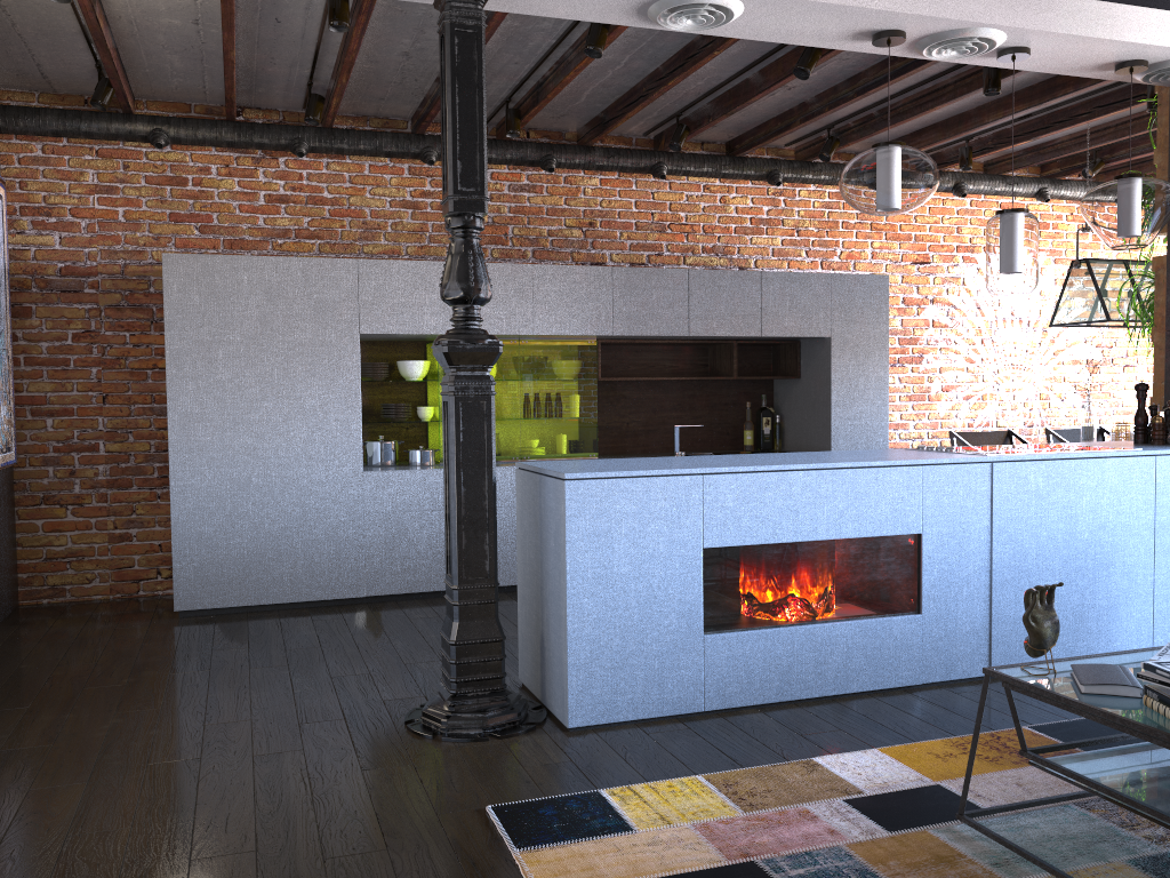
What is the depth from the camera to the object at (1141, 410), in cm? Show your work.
Edges: (1141, 382), (1141, 445)
Physical span across the line of sight ≈ 27.8 cm
Apparent span = 445 − 382 = 63 px
Focal length ≈ 1010 px
Distance from the camera = focal length × physical span ÷ apparent span = 1010 × 27.8 ÷ 63 = 445.7 cm
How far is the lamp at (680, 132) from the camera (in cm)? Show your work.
Edges: (683, 122), (672, 152)
Physical span across the line of sight ≈ 18.5 cm
Apparent span = √((683 − 672)² + (152 − 122)²) = 32 px
Distance from the camera = focal length × physical span ÷ apparent span = 1010 × 18.5 ÷ 32 = 583.9 cm
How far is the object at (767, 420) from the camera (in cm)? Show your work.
Edges: (765, 394), (764, 452)
Physical span across the line of sight ≈ 38.1 cm
Apparent span = √((765 − 764)² + (452 − 394)²) = 58 px
Distance from the camera = focal length × physical span ÷ apparent span = 1010 × 38.1 ÷ 58 = 663.5 cm
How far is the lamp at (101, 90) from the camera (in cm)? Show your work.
Edges: (103, 69), (93, 108)
Physical span across the line of sight ≈ 19.4 cm
Apparent span = √((103 − 93)² + (108 − 69)²) = 40 px
Distance from the camera = focal length × physical span ÷ apparent span = 1010 × 19.4 ÷ 40 = 489.9 cm
